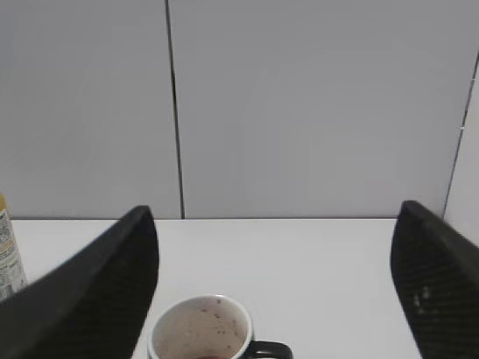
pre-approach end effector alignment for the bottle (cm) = 27.2 left; 23.2 down
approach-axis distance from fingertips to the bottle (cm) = 26.4
